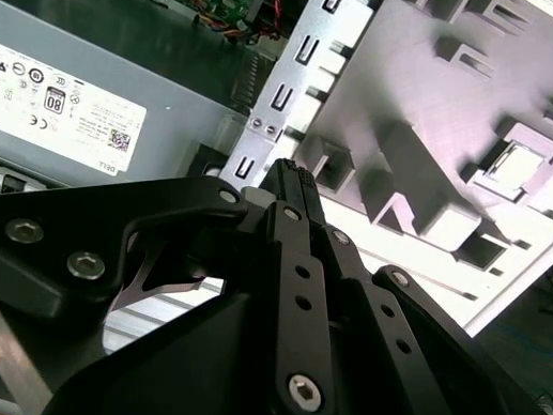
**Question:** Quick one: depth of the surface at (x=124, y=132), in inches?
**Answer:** ~8.1 in

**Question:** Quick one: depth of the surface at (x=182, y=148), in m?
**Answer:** ~0.210 m

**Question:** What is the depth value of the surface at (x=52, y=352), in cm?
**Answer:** ~6.8 cm

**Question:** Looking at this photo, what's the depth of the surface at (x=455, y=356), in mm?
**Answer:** ~98 mm

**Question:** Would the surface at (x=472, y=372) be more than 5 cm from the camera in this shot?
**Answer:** Yes

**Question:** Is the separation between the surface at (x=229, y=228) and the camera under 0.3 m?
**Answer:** Yes

